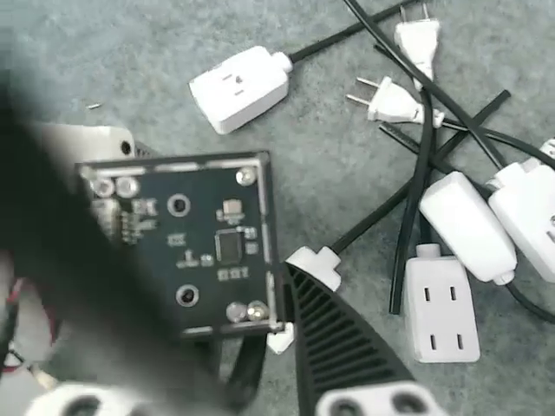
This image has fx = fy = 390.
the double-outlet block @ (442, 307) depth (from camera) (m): 0.184
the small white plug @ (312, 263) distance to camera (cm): 19.8
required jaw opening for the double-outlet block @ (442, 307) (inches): 1.2
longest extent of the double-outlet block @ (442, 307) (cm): 5.6
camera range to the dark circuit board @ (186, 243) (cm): 10.0
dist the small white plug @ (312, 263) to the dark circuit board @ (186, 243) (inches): 4.2
